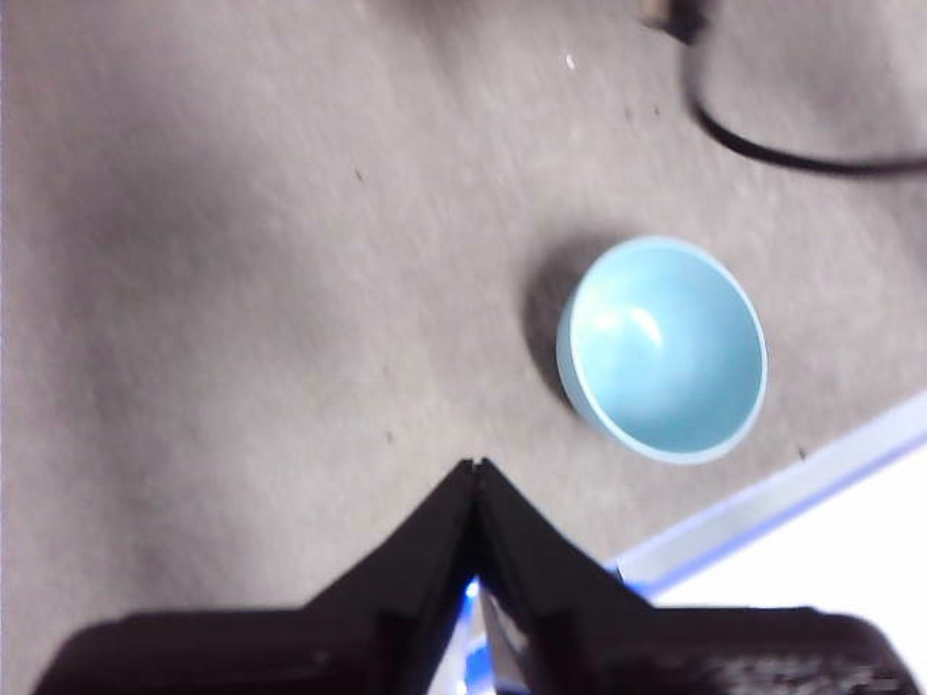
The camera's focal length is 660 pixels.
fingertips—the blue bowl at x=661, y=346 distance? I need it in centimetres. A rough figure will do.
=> approx 30cm
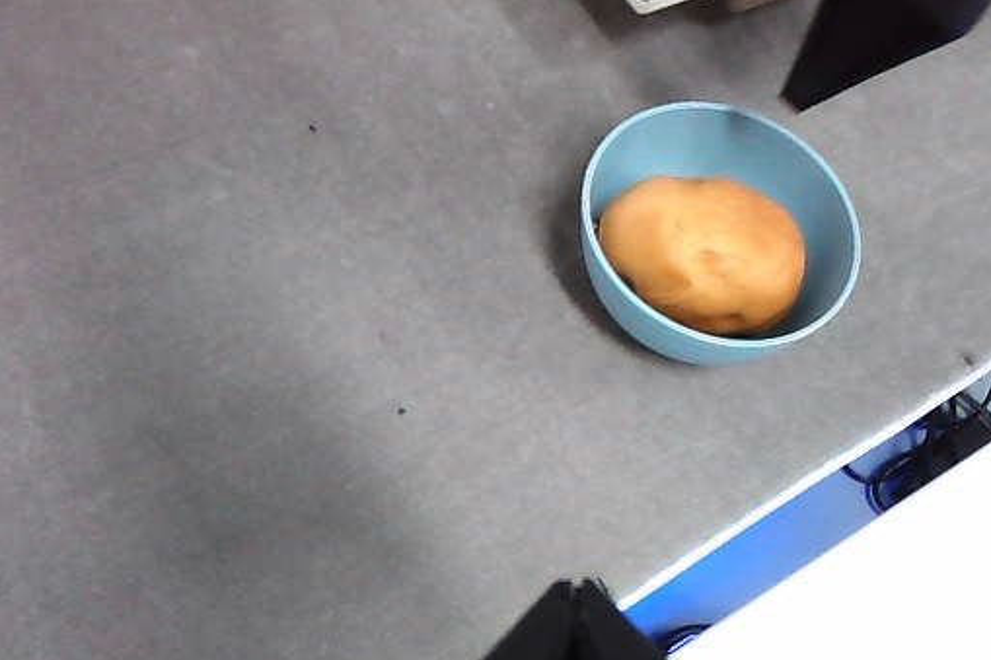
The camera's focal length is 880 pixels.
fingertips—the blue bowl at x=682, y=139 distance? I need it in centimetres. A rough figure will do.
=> approx 32cm
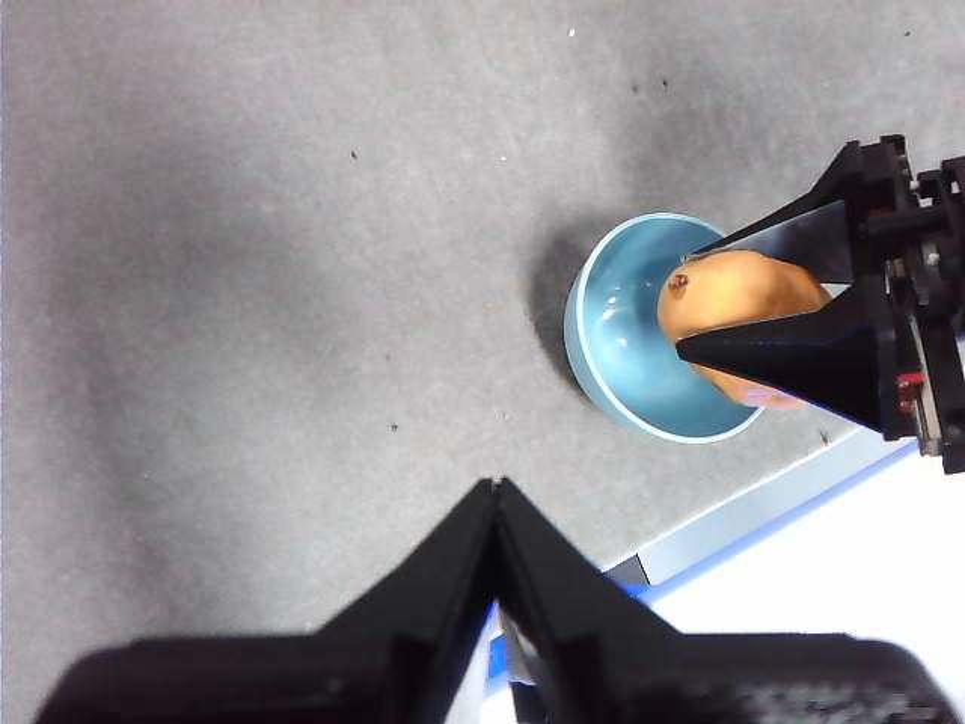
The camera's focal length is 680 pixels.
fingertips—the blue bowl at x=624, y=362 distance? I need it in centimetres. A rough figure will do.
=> approx 28cm
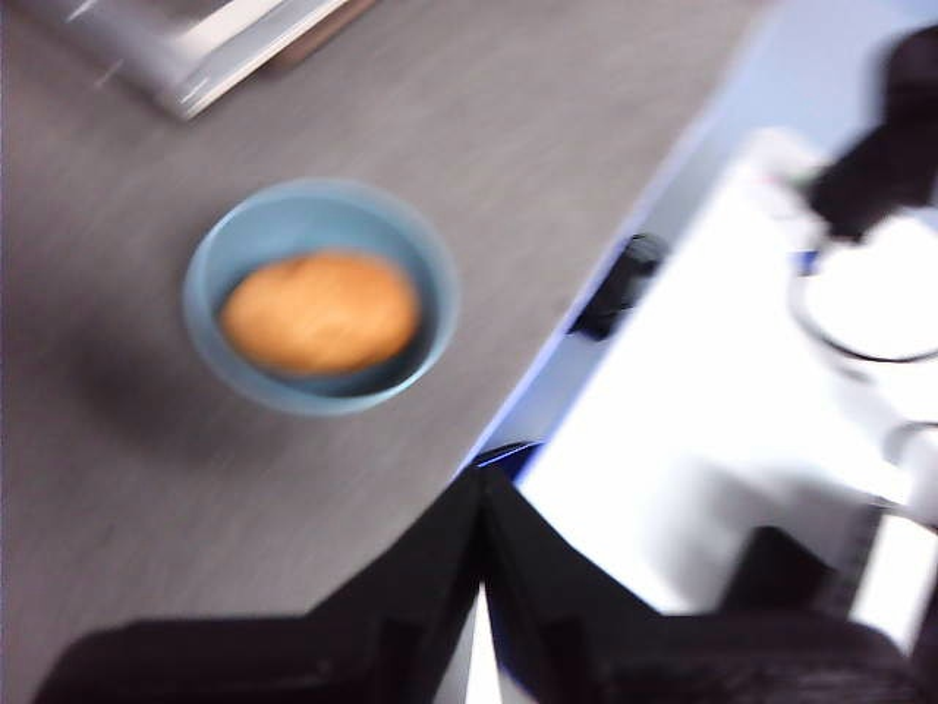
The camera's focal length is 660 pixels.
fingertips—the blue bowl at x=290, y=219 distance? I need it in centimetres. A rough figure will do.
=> approx 26cm
